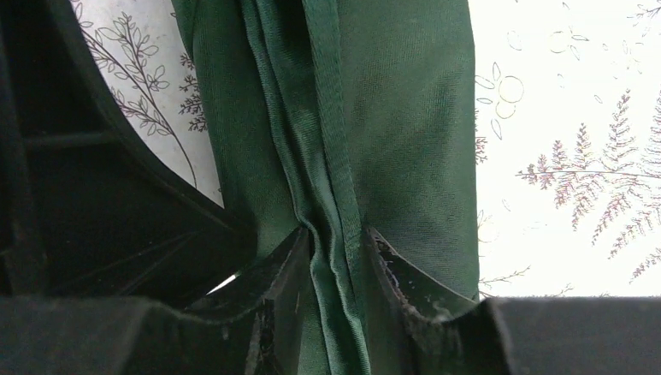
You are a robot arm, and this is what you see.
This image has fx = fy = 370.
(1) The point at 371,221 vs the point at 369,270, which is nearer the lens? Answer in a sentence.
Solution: The nearer to the camera, of the point at 371,221 and the point at 369,270, is the point at 369,270.
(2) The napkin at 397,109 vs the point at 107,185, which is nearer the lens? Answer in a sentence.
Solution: The nearer to the camera, of the napkin at 397,109 and the point at 107,185, is the point at 107,185.
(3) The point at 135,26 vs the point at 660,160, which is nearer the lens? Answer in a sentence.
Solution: The nearer to the camera, of the point at 135,26 and the point at 660,160, is the point at 135,26.
